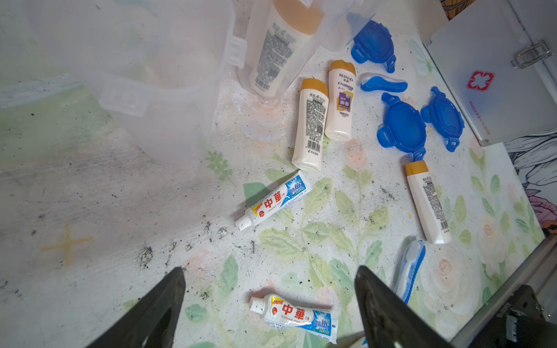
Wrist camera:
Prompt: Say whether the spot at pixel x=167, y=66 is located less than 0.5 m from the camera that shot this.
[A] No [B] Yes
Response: B

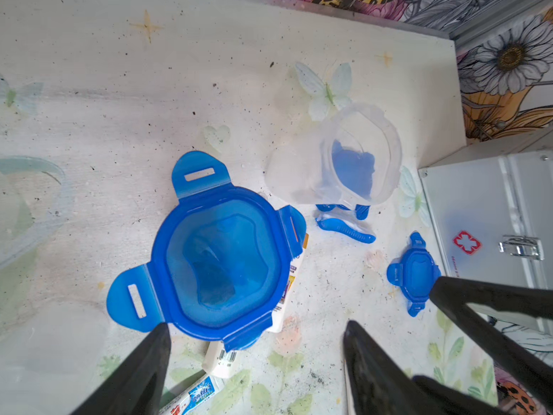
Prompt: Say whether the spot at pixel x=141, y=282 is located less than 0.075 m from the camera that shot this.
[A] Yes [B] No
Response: B

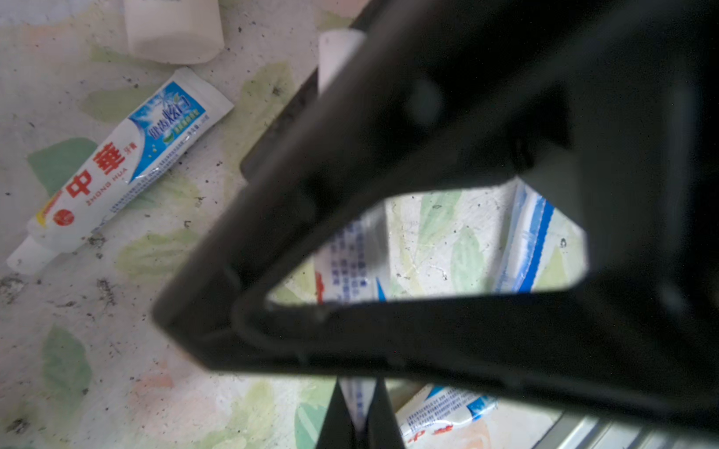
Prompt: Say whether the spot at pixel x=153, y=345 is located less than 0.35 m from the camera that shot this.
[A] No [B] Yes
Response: B

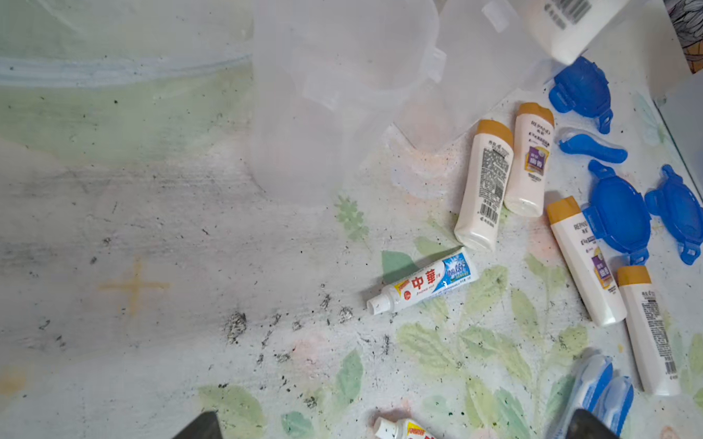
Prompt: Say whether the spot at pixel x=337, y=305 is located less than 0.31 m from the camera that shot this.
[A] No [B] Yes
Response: B

